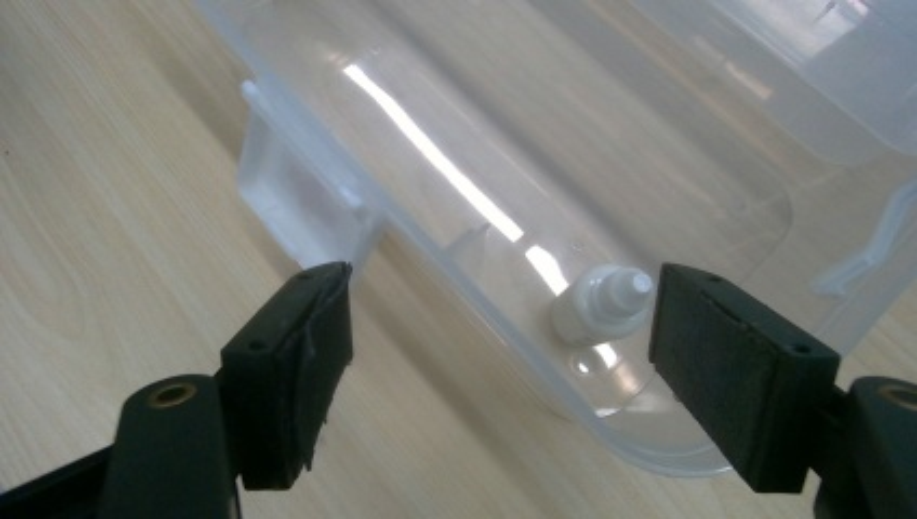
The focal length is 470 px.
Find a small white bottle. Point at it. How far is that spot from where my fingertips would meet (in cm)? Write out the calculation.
Where the fingertips would meet: at (494, 286), depth ≈ 11.2 cm
Small white bottle: at (600, 310), depth ≈ 18.9 cm
Ahead = object depth − fingertip depth = 18.9 − 11.2 = 7.7 cm
Right of the fingertips ≈ 4.9 cm
Down from the fingertips ≈ 1.4 cm
Distance = √(ahead² + right² + down²) = √(7.7² + 4.9² + 1.4²) = 9.2 cm
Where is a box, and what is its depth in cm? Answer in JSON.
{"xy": [520, 132], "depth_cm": 26.0}
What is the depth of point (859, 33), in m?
0.27
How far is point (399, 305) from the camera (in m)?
0.24
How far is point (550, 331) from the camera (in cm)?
23.6
